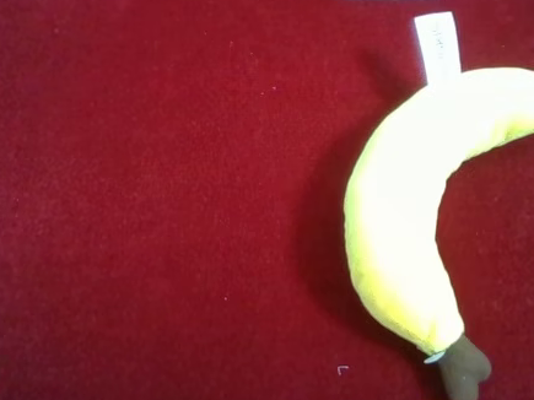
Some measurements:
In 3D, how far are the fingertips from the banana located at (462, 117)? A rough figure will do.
11 in

